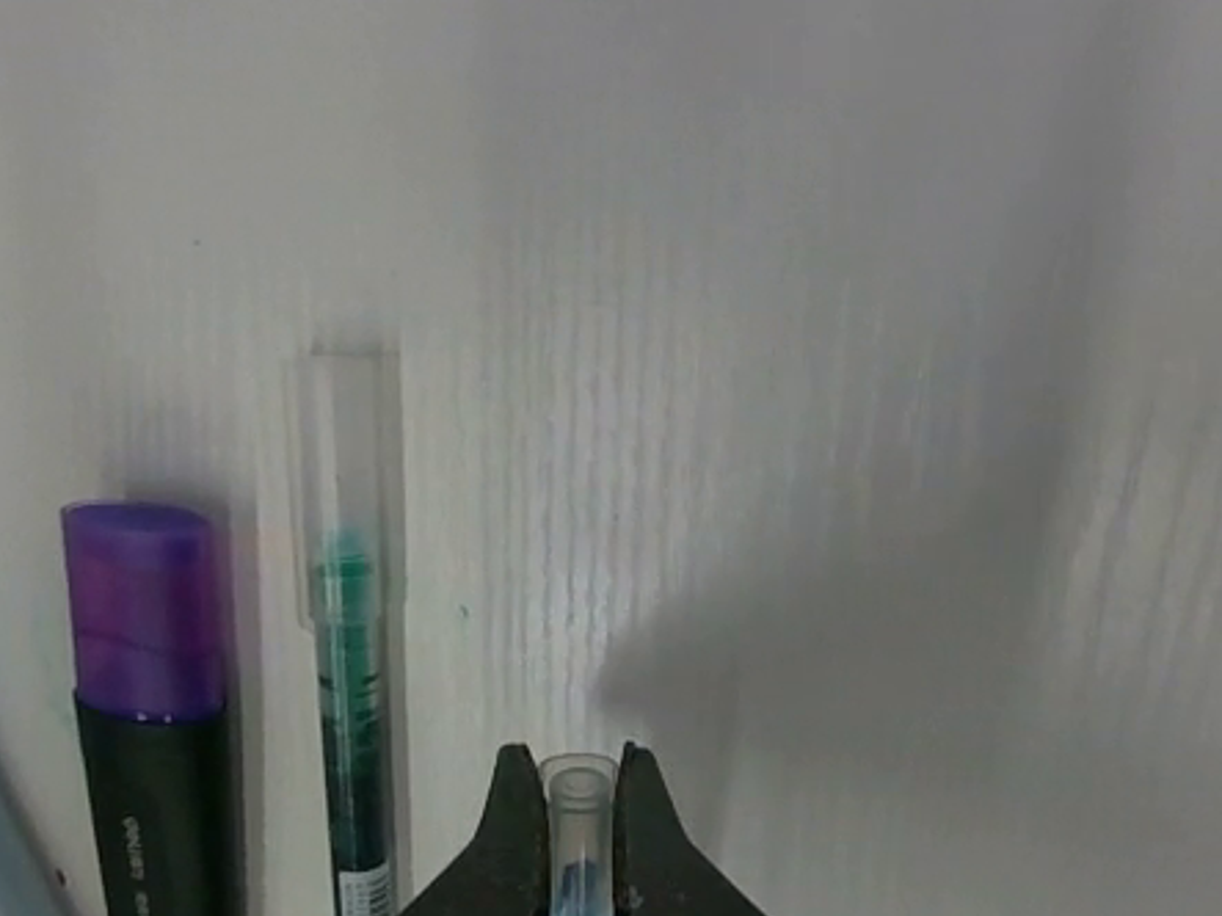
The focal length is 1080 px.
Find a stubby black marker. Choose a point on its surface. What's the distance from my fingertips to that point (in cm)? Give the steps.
Where the fingertips would meet: at (587, 774), depth ≈ 14.9 cm
Stubby black marker: at (144, 572), depth ≈ 16.7 cm
Ahead = object depth - fingertip depth = 16.7 - 14.9 = 1.8 cm
Right of the fingertips ≈ -6.9 cm
Down from the fingertips ≈ -2.9 cm
Distance = √(ahead² + right² + down²) = √(1.8² + (-6.9)² + (-2.9)²) = 7.7 cm
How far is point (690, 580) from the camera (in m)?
0.15
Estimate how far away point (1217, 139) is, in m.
0.12
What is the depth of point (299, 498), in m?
0.17
